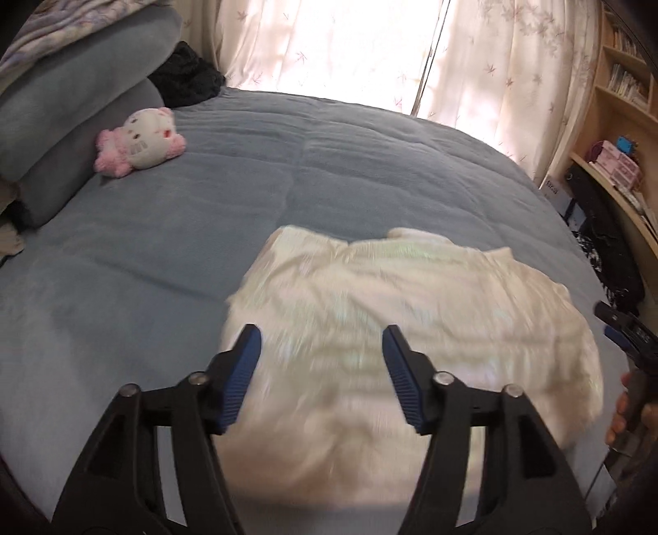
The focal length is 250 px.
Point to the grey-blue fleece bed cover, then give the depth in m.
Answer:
(165,268), 0.315 m

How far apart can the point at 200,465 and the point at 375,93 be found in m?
1.508

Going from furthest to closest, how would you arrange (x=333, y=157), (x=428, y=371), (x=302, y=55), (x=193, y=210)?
(x=302, y=55) → (x=333, y=157) → (x=193, y=210) → (x=428, y=371)

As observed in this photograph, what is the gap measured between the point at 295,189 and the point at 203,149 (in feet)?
0.965

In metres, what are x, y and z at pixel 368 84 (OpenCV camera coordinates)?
(0.232, -0.976, 1.118)

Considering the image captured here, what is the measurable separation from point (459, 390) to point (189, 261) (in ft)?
1.179

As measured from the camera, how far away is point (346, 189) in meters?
0.504

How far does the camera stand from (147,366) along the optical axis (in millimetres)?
221

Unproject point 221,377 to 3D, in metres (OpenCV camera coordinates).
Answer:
(-0.036, 0.039, 0.077)

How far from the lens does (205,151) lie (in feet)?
1.760

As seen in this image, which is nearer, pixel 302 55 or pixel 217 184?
pixel 217 184

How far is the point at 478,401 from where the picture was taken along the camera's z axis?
0.210 feet

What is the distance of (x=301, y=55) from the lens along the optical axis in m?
1.033

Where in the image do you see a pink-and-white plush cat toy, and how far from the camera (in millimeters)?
(138, 140), 432 millimeters

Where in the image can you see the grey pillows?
(74, 124)

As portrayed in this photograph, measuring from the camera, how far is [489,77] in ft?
2.988

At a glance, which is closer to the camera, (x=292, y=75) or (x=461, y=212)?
(x=461, y=212)

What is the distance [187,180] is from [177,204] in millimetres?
84

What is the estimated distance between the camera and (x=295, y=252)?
29.8cm

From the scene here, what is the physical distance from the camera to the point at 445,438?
0.051m
